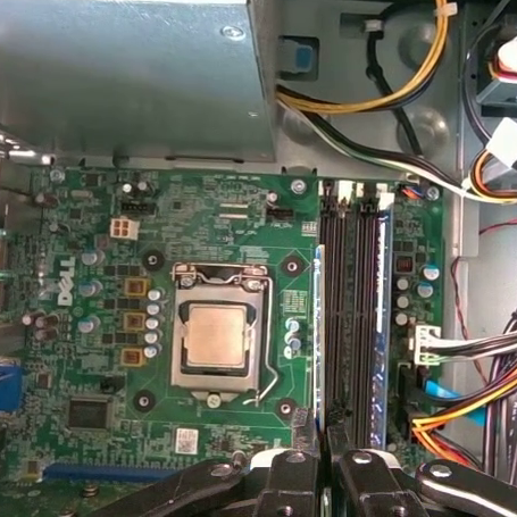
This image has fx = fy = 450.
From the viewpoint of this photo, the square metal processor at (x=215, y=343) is 235 mm away.
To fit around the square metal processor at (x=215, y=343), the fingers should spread 31 mm.
